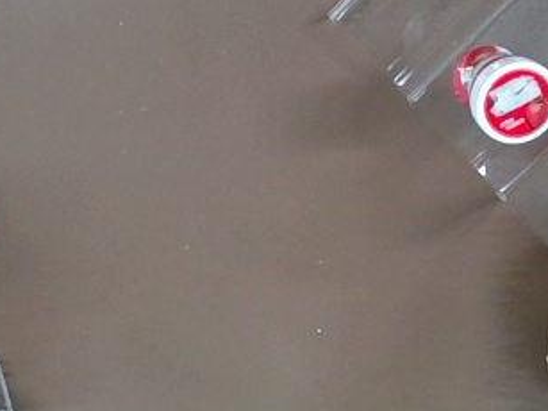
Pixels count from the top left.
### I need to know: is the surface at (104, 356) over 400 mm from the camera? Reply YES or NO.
YES

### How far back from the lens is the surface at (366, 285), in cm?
68.2 cm

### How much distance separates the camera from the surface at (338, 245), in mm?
667 mm

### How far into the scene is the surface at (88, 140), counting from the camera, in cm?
63.8 cm

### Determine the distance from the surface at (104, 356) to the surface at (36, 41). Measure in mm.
313 mm

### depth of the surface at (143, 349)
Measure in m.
0.715 m

